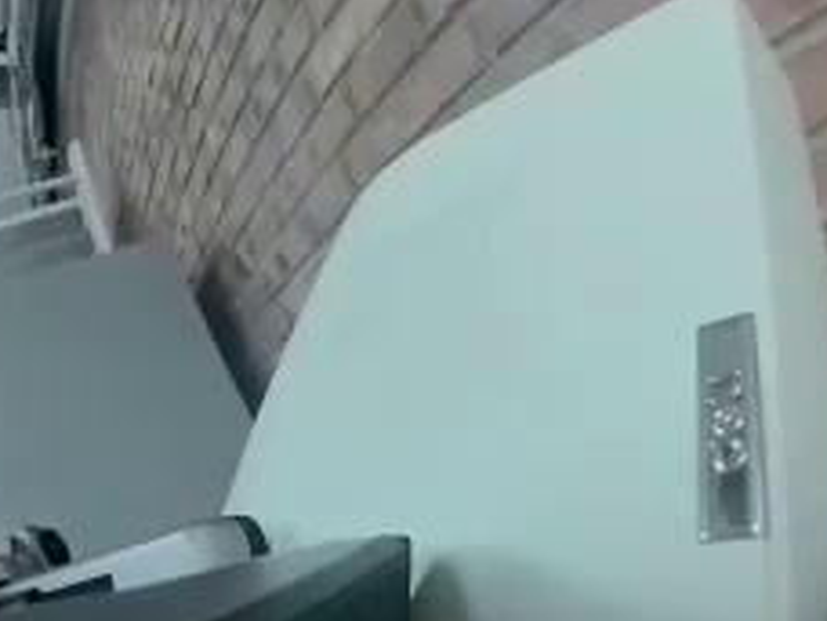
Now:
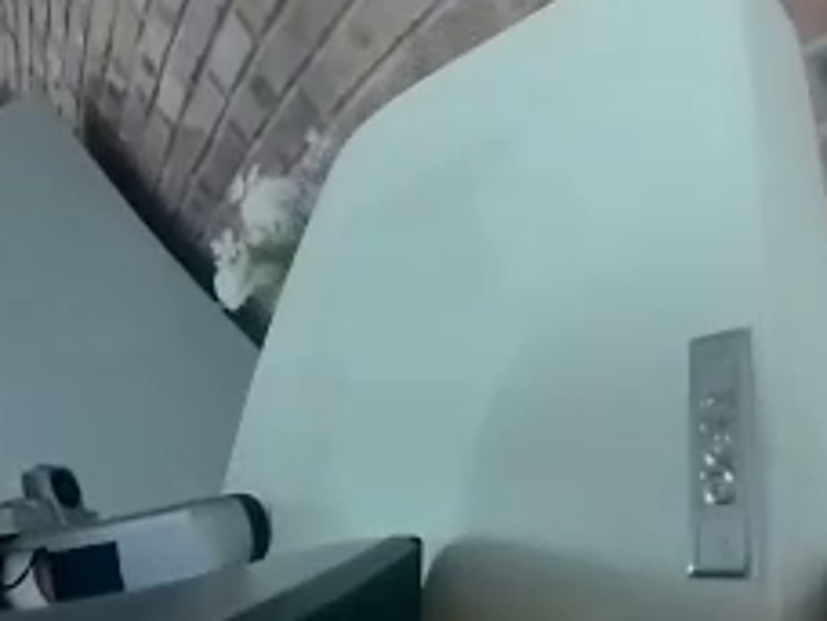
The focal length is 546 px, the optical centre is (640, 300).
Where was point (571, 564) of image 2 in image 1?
moved
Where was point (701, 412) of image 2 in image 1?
moved
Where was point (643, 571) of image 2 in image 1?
moved
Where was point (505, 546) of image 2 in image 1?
moved
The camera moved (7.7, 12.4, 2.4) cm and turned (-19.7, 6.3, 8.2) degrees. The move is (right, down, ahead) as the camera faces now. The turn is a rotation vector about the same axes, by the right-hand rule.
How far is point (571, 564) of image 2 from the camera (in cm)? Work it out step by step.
Match in image 1: it moved, so can't triangulate
Depth by eye: about 7.9 cm
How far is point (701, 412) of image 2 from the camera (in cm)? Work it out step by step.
Match in image 1: it moved, so can't triangulate
Depth by eye: about 8.0 cm
